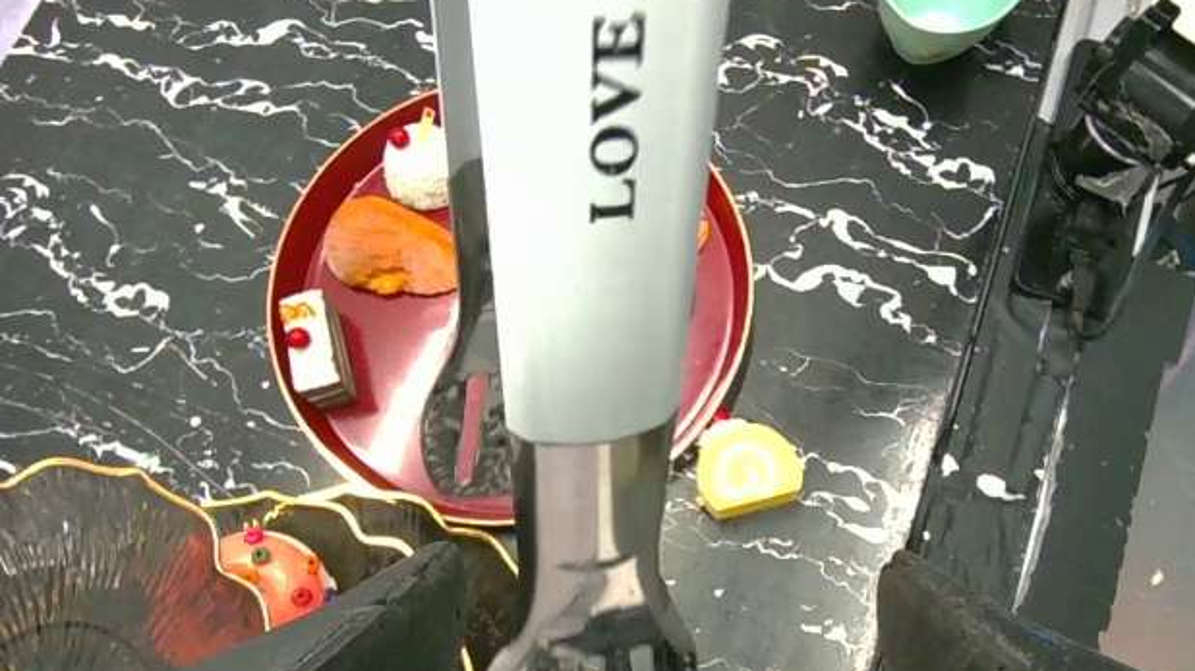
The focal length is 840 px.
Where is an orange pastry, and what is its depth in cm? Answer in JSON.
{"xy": [391, 252], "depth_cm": 52.8}
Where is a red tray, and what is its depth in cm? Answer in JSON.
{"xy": [397, 329], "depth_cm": 53.6}
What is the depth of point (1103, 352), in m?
0.532
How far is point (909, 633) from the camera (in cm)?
12.5
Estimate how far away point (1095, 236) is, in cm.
54.0
